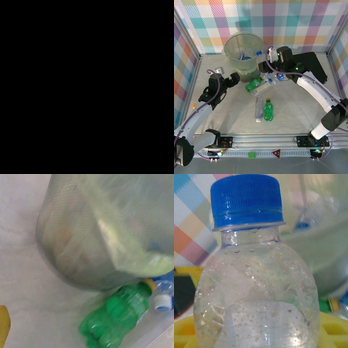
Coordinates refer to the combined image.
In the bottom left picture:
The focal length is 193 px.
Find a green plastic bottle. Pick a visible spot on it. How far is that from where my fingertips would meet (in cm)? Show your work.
Where the fingertips would meet: pixel (105, 316), depth ~ 9.3 cm
Green plastic bottle: pixel (114, 323), depth ~ 26.9 cm
Ahead = object depth - fingertip depth = 26.9 - 9.3 = 17.6 cm
Right of the fingertips ~ 1.4 cm
Down from the fingertips ~ 7.8 cm
Distance = sqrt(ahead**2 + right**2 + down**2) = sqrt(17.6**2 + 1.4**2 + 7.8**2) = 19.3 cm
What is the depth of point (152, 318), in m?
0.373
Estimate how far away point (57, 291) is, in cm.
30.7
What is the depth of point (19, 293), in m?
0.277
